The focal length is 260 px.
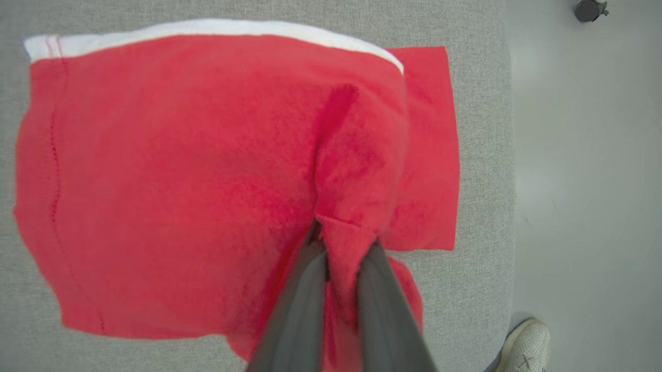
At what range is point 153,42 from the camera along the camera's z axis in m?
0.128

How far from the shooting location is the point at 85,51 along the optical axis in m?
0.126

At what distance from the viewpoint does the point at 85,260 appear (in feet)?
0.416
